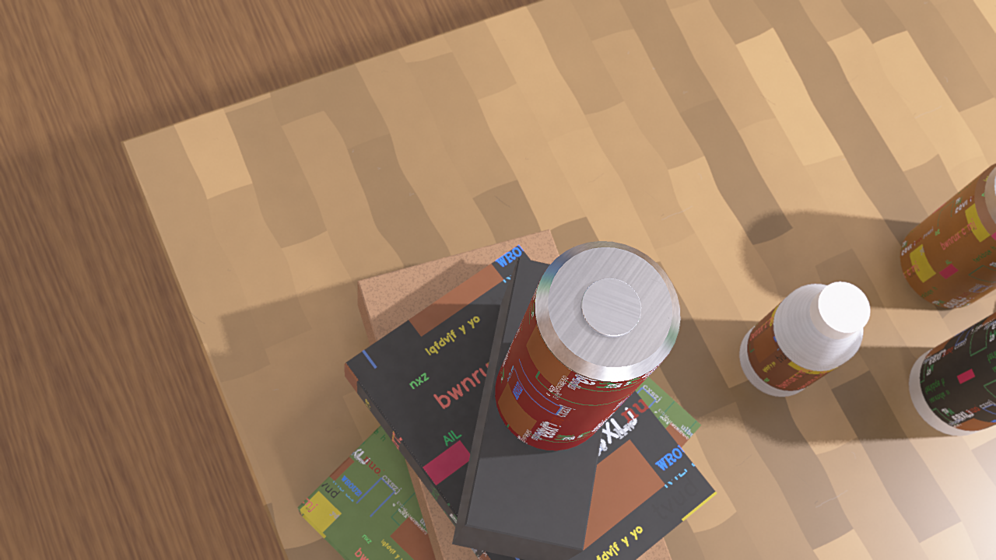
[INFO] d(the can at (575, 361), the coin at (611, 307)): 2.3 centimetres.
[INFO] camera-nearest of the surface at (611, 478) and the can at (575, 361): The can at (575, 361).
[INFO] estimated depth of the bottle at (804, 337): 64.2 centimetres.
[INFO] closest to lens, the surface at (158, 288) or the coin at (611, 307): The coin at (611, 307).
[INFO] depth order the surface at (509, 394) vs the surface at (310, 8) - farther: The surface at (310, 8).
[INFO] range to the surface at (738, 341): 72.8 centimetres.
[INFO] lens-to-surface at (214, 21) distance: 161.2 centimetres.
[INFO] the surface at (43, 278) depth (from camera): 145.5 centimetres.
